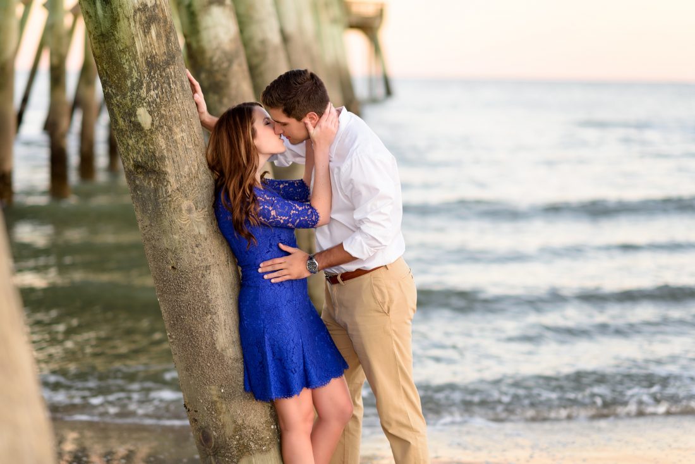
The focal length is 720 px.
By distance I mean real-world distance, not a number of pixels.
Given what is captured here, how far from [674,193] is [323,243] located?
15.2 m

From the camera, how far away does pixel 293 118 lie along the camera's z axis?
288cm

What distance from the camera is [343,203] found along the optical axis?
9.94ft

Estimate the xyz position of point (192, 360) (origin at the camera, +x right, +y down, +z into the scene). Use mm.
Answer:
(-606, 502, 2816)

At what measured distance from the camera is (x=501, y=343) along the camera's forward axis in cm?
700

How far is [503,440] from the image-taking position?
4727 millimetres

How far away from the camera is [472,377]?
19.8ft

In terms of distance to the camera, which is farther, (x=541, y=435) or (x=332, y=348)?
(x=541, y=435)

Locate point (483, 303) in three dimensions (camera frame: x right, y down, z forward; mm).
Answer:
(1590, 830, 8414)

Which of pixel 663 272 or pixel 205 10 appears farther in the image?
pixel 663 272

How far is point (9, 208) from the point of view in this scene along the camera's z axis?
12750 millimetres

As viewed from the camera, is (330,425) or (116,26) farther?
(330,425)

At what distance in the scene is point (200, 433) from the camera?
2.90 meters

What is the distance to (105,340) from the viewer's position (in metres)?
6.64

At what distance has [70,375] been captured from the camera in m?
5.80

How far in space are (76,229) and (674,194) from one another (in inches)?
494

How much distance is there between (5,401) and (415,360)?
212 inches

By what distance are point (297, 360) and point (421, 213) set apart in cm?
1160

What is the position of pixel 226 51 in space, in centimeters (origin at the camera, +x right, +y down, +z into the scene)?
(-76, -113, 453)

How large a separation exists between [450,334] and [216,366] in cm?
473

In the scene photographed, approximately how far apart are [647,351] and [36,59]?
1731 cm

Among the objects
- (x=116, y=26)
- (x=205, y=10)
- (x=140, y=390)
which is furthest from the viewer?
(x=140, y=390)

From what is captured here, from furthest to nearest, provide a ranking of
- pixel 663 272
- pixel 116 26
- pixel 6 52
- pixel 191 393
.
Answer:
pixel 6 52 > pixel 663 272 > pixel 191 393 > pixel 116 26
